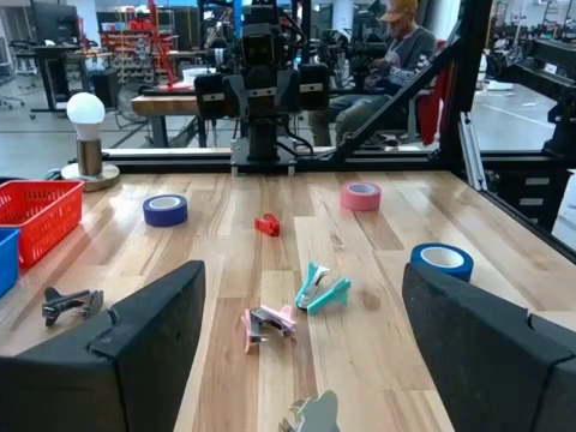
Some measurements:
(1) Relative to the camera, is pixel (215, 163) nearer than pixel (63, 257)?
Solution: nope
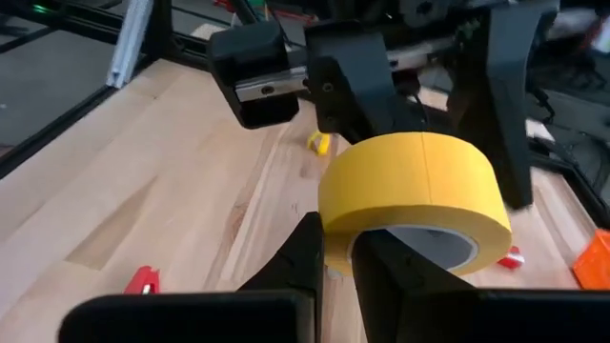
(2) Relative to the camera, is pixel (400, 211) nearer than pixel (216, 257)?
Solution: yep
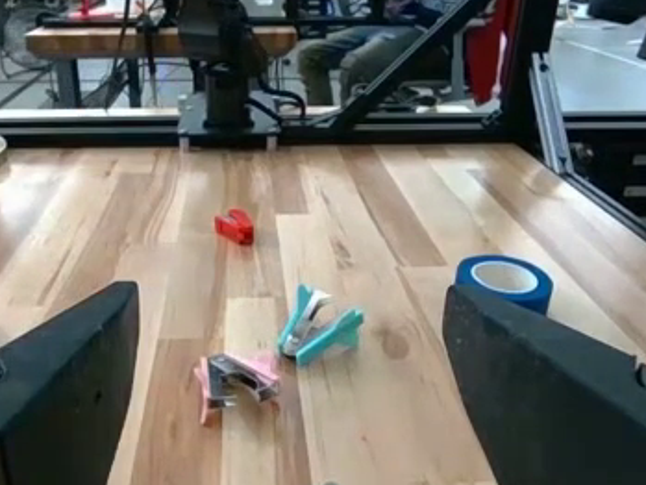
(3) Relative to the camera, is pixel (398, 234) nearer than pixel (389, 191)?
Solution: yep
